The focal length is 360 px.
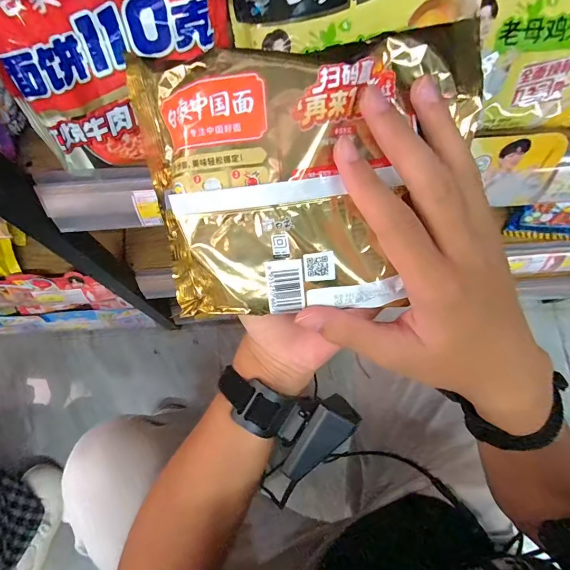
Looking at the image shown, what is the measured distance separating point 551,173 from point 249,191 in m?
0.301

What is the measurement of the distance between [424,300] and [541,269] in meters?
0.526

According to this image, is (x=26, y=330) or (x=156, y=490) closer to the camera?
(x=156, y=490)

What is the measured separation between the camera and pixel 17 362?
82.3cm

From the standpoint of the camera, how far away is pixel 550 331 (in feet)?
2.959

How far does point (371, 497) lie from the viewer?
449 millimetres

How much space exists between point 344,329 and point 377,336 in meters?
0.019

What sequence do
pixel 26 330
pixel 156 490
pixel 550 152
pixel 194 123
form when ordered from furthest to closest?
pixel 26 330, pixel 550 152, pixel 156 490, pixel 194 123

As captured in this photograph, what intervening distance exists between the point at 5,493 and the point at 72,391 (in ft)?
0.787

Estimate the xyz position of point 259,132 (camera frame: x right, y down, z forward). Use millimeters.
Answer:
(-13, -72, 179)

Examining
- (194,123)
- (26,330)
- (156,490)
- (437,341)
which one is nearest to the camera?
(194,123)

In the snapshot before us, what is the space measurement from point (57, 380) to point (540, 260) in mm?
987

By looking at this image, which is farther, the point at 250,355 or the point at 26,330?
the point at 26,330

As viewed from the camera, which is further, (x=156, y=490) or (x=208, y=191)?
(x=156, y=490)

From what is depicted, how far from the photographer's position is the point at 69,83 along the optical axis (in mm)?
240

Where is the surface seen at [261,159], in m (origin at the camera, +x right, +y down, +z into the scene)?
(-0.013, -0.060, 0.180)

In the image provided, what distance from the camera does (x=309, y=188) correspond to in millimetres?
184

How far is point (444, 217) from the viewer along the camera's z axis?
0.603 feet

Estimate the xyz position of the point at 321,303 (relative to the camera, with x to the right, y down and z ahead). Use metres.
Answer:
(0.019, 0.011, 0.203)

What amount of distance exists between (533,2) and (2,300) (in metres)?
0.691

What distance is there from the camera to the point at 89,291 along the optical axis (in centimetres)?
53.0

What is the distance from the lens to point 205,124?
177 millimetres

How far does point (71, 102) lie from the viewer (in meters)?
0.246
